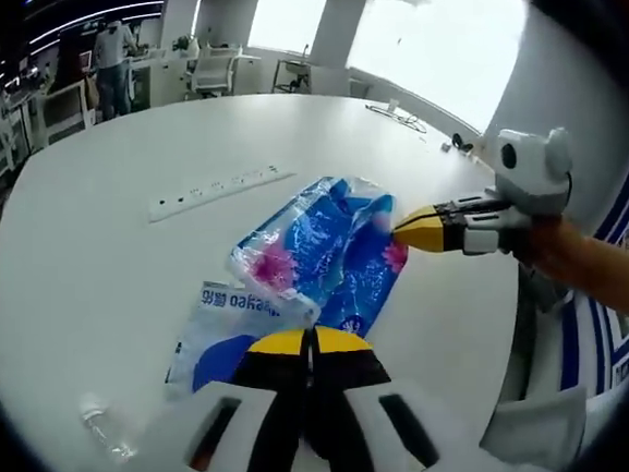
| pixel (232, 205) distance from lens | 0.35 m. |
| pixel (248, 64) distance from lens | 2.39 m. |
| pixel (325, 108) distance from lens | 0.91 m. |
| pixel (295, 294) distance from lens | 0.13 m. |
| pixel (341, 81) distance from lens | 1.35 m. |
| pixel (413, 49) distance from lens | 1.62 m. |
